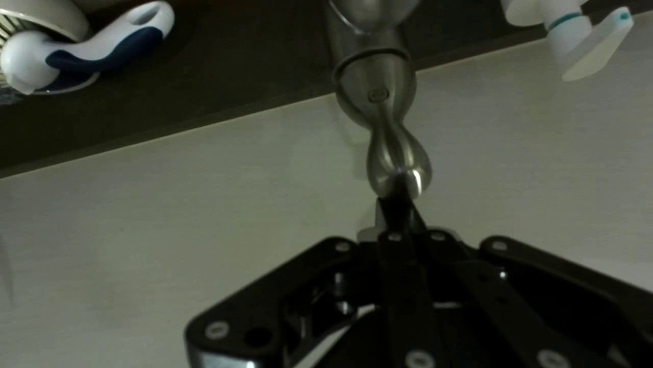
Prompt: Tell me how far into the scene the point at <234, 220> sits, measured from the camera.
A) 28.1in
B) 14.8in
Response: B

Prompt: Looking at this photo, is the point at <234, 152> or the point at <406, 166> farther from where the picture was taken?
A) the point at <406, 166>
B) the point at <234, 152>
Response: B

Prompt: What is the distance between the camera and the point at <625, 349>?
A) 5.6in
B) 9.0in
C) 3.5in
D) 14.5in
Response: C

